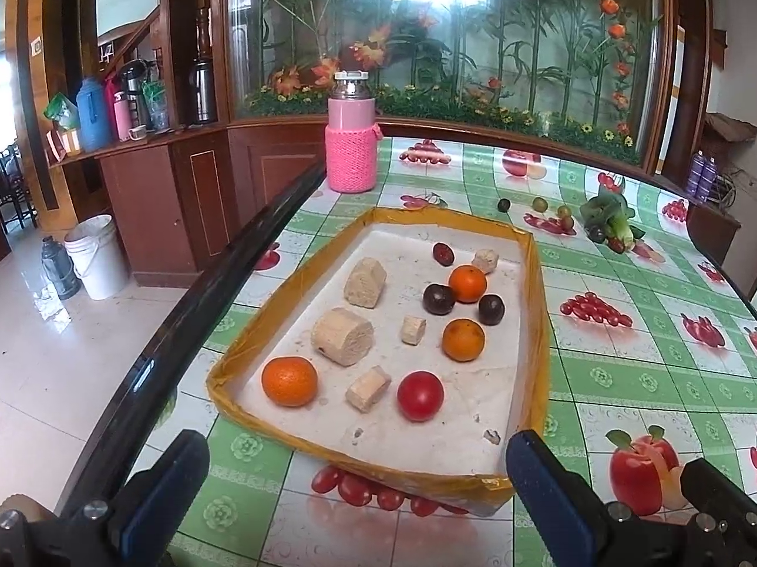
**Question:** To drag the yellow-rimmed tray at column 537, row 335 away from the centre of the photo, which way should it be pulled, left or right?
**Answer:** Right.

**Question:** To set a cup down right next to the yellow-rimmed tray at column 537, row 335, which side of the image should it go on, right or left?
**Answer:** Right.

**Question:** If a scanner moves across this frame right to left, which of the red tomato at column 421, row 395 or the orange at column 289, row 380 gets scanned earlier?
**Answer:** The red tomato.

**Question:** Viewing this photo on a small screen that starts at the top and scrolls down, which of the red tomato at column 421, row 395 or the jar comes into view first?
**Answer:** The jar.

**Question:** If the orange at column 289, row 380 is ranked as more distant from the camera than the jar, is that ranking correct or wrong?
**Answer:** Wrong.

